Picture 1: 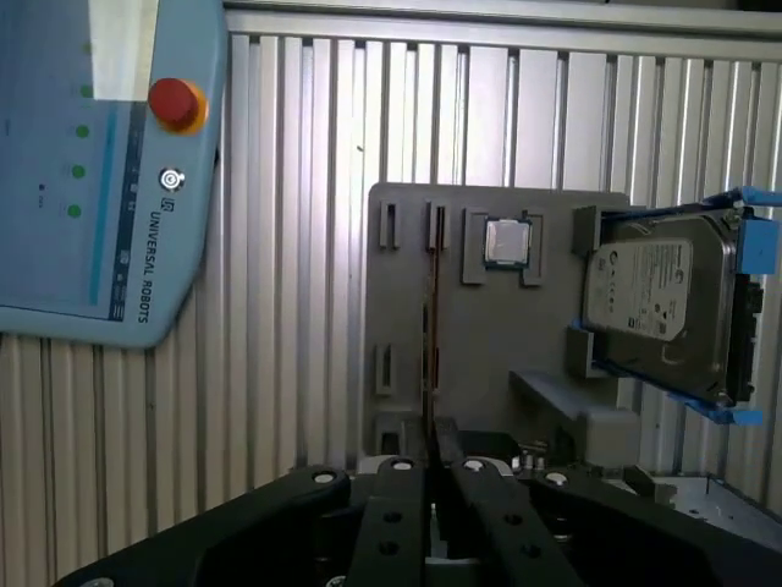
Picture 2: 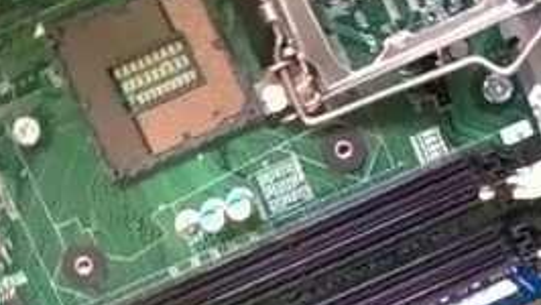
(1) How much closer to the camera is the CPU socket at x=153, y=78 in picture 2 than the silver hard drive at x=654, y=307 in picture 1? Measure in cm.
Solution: 8.6 cm
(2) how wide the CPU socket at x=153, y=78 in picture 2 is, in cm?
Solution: ~3.9 cm
